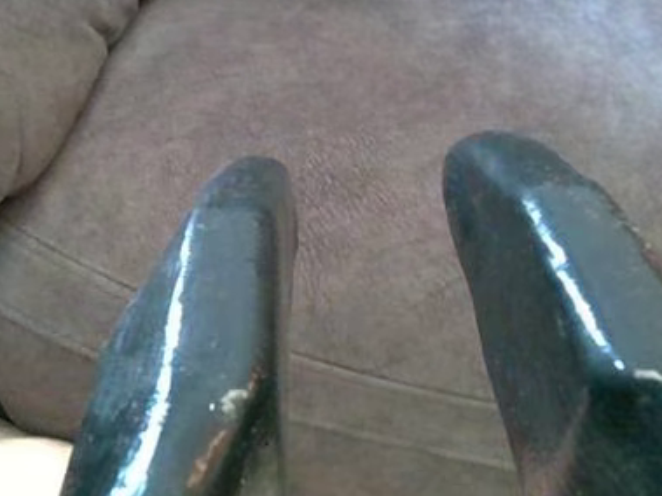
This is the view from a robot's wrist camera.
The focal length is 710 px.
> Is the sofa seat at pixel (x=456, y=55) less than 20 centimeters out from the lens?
No.
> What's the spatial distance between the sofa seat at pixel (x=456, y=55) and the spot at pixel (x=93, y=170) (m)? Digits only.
0.216
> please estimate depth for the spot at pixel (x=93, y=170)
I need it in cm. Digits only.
34.8
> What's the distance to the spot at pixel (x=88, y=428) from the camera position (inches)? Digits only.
2.3
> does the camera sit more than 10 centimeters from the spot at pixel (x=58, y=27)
Yes.
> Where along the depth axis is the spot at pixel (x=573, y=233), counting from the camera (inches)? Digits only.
2.7
